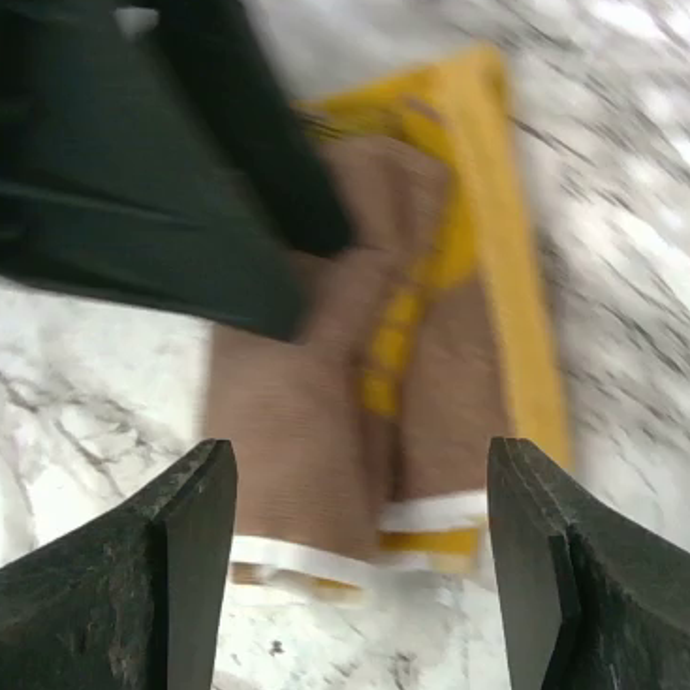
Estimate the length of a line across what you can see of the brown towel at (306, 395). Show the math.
Real span ≈ 12.5 cm
Edges: (277, 569), (349, 139)
Span in pixels = sqrt((349 - 277)^2 + (569 - 139)^2) = 436 px
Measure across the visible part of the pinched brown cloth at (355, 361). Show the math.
Real span ≈ 8.2 cm
Edges: (207, 391), (491, 334)
Span in pixels = sqrt((491 - 207)^2 + (391 - 334)^2) = 290 px
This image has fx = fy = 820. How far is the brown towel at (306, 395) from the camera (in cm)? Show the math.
Distance = focal length * real span / span in pixels = 820 * 12.5 / 436 = 23.5 cm
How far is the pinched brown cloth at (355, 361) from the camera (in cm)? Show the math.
Distance = focal length * real span / span in pixels = 820 * 8.2 / 290 = 23.2 cm
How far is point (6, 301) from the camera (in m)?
0.336
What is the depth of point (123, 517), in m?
0.102
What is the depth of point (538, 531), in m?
0.101
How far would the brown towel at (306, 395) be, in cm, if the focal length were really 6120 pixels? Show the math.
Distance = focal length * real span / span in pixels = 6120 * 12.5 / 436 = 175.5 cm
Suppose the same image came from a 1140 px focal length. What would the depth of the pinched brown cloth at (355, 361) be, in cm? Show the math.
Distance = focal length * real span / span in pixels = 1140 * 8.2 / 290 = 32.2 cm
